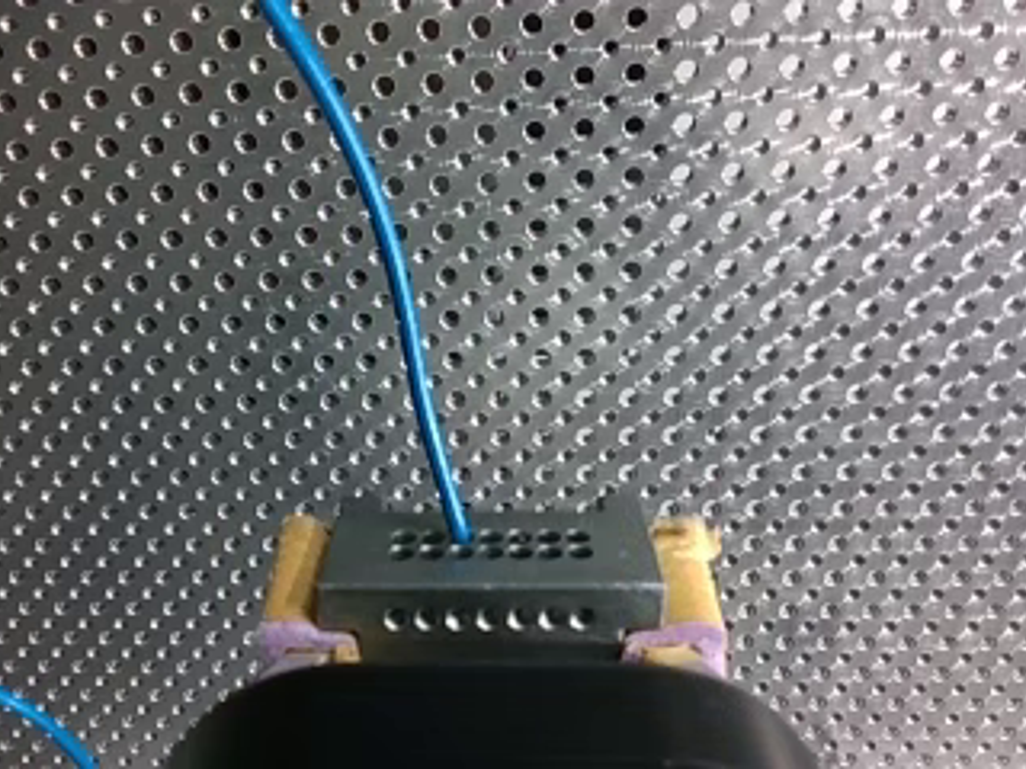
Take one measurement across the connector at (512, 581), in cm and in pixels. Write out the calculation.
Physical size ≈ 3.9 cm
Endpoints: (319, 581), (658, 581)
Apparent size = 658 - 319 = 339 px
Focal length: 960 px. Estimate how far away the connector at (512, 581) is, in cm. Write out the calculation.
Distance = focal length × physical size / apparent size = 960 × 3.9 / 339 = 11.0 cm
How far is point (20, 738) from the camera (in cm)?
56.6
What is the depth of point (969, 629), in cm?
48.3
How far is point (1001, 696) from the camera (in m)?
0.499
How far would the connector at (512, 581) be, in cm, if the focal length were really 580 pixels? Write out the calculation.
Distance = focal length × physical size / apparent size = 580 × 3.9 / 339 = 6.7 cm
